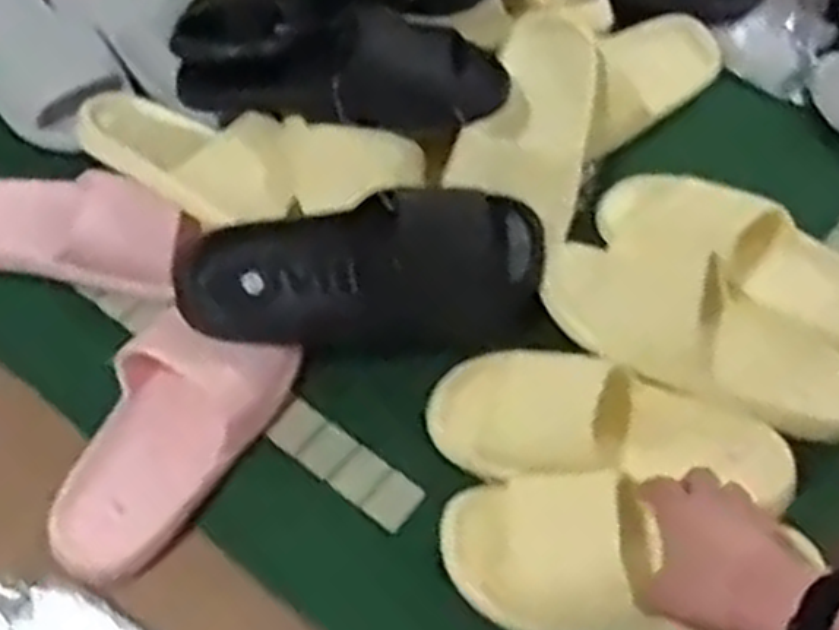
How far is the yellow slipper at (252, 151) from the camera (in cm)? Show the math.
Edges: (76, 129), (423, 183)
Actual size across the line of sight ≈ 29.3 cm
Size in the image = √((423 − 76)² + (183 − 129)²) = 351 px
Focal length ≈ 1150 px
Distance from the camera = focal length × actual size / size in the image = 1150 × 29.3 / 351 = 96.0 cm
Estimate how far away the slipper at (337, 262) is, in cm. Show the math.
Edges: (171, 272), (542, 272)
Actual size across the line of sight ≈ 27.7 cm
Size in the image = 542 − 171 = 371 px
Distance from the camera = focal length × actual size / size in the image = 1150 × 27.7 / 371 = 85.9 cm
